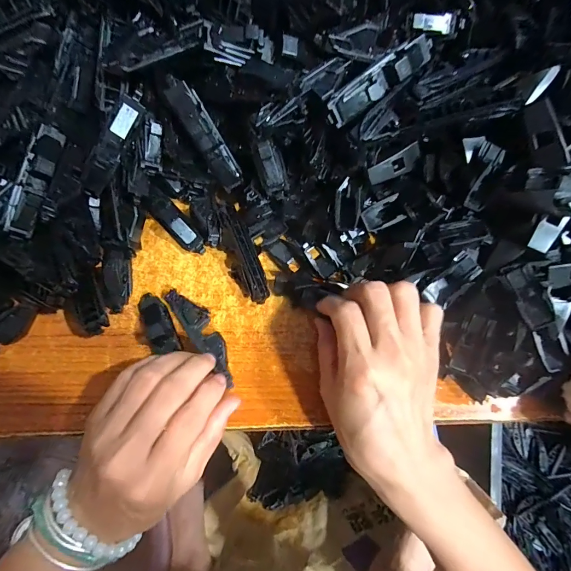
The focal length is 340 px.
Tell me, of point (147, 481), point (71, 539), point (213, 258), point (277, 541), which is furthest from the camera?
point (277, 541)

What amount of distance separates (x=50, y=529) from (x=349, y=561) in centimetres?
45.4

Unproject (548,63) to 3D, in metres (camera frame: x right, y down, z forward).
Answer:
(0.166, -0.140, 0.217)

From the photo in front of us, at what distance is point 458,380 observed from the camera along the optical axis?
0.826ft

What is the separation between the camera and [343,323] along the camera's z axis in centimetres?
20.0

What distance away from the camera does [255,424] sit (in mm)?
244

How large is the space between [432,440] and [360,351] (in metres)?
0.076

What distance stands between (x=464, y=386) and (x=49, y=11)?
36.4 cm

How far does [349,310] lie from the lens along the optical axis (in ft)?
0.666

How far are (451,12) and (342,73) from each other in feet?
0.270

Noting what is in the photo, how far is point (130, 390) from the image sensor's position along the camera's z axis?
0.646 ft

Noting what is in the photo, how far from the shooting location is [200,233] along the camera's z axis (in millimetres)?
269

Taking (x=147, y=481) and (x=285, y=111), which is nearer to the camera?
(x=147, y=481)

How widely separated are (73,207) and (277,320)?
0.169 meters

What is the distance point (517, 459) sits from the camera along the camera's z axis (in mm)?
692

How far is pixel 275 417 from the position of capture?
0.247 metres

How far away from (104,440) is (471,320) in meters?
0.240

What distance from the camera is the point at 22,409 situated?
0.247 m

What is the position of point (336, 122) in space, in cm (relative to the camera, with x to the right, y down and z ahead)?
(3.2, -10.1, 21.3)

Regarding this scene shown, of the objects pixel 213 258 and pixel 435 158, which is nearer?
pixel 435 158

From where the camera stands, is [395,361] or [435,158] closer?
[395,361]

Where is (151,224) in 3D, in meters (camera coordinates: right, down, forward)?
(-0.111, -0.050, 0.283)

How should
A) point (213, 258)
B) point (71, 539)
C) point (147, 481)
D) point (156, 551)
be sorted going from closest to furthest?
point (147, 481) < point (71, 539) < point (213, 258) < point (156, 551)
